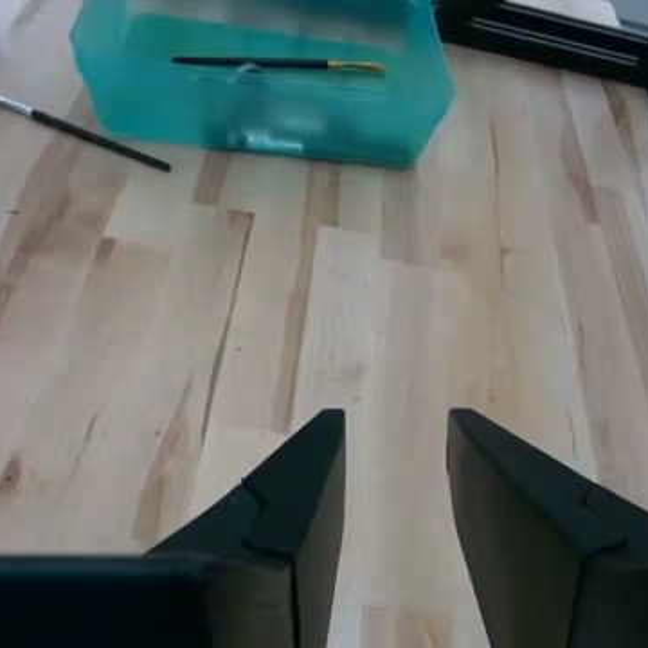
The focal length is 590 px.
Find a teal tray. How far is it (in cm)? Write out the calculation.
Pixel: (360, 117)
Edges: (85, 83), (450, 83)
Span in the image = 450 - 85 = 365 px
Real span ≈ 24.5 cm
Depth = focal length * real span / span in the image = 590 * 24.5 / 365 = 39.6 cm
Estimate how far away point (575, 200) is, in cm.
47.1
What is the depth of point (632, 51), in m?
0.60
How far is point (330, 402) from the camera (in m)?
0.33
